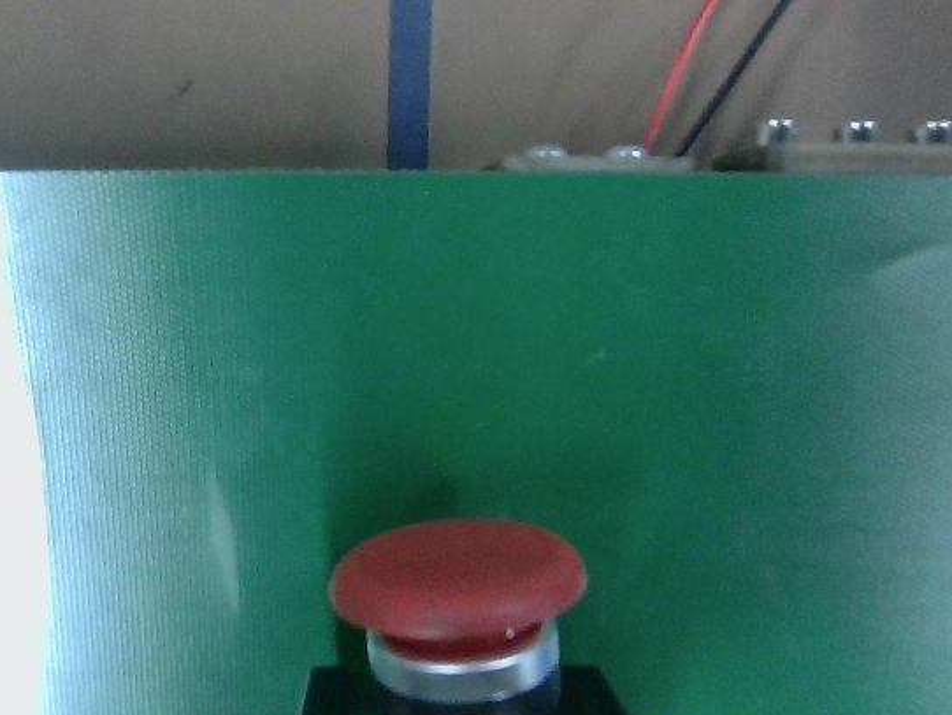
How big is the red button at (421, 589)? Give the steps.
Physical size ~ 4.1 cm
Opposite edges: (330, 593), (585, 582)
Apparent size = sqrt((585 - 330)**2 + (593 - 582)**2) = 255 px
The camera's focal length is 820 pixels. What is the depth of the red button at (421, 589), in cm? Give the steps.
Depth = focal length * physical size / apparent size = 820 * 4.1 / 255 = 13.2 cm
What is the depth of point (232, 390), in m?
0.149
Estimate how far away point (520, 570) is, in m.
0.129
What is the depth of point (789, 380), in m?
0.150
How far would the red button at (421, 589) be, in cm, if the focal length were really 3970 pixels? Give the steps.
Depth = focal length * physical size / apparent size = 3970 * 4.1 / 255 = 63.8 cm
